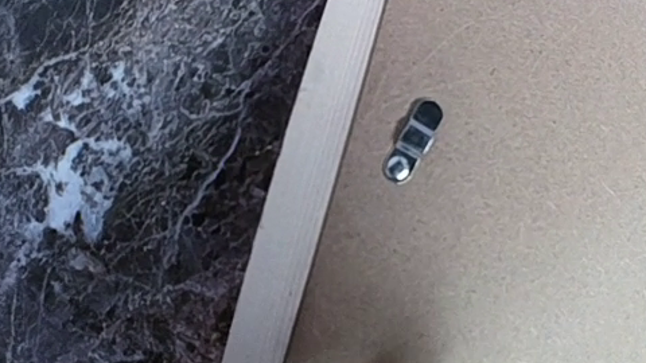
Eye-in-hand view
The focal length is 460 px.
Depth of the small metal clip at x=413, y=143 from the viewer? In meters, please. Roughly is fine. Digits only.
0.12

